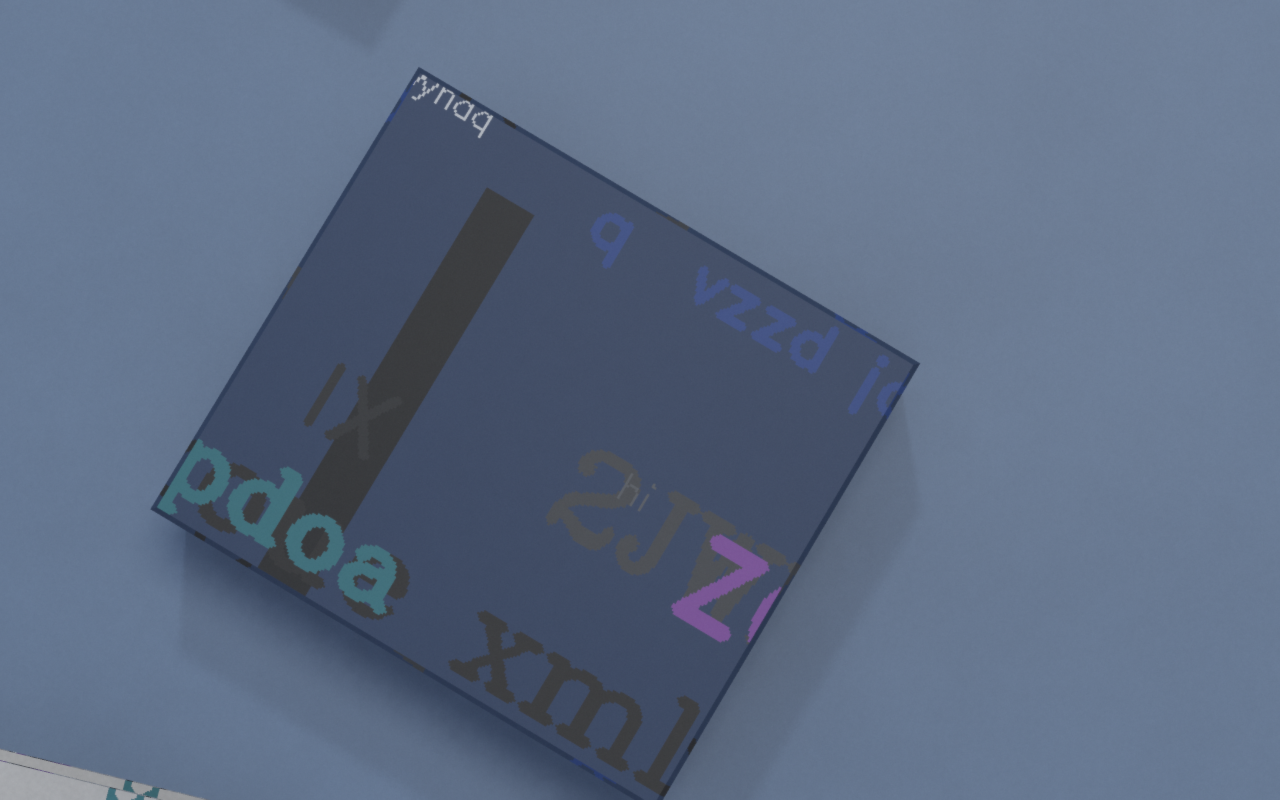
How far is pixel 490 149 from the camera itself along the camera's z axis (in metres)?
0.339

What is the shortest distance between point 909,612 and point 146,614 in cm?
11.6

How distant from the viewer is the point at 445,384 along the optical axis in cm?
33.7

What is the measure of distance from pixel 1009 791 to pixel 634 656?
2.63 inches

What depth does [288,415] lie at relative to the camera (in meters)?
0.337

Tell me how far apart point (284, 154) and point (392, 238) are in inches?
1.50

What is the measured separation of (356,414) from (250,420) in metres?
0.015

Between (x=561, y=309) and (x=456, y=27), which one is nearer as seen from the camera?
(x=561, y=309)

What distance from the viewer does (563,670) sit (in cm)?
33.5

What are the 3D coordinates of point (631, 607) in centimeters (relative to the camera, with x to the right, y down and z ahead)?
(-0.1, 2.9, 33.5)

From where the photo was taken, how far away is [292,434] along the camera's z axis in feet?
1.104

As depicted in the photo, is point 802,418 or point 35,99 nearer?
point 802,418

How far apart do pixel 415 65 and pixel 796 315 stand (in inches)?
2.97

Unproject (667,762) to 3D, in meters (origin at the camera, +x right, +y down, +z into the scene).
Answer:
(0.004, 0.050, 0.334)

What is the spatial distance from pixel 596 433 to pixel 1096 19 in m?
0.104

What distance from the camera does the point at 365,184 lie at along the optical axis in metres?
0.339

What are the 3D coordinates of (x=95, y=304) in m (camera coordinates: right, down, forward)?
(-0.083, -0.015, 0.366)

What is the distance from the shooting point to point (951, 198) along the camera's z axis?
1.204 feet

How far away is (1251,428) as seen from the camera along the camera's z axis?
0.365 m

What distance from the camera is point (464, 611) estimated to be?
0.335m
